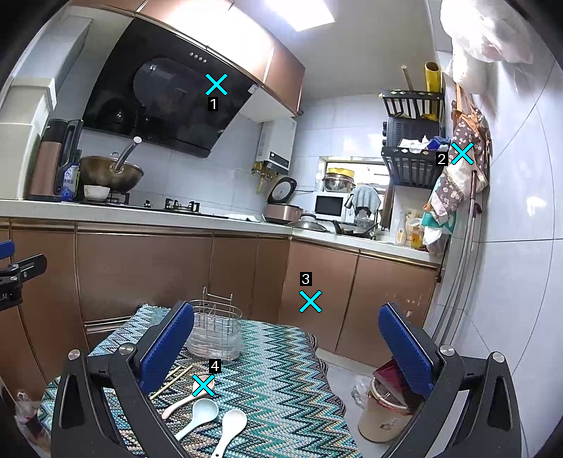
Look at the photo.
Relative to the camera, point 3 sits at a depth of 130 cm.
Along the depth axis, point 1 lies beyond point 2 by 31 cm.
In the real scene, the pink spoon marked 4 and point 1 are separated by 129 cm, point to point.
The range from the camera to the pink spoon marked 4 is 35 cm.
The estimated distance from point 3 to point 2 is 114 cm.
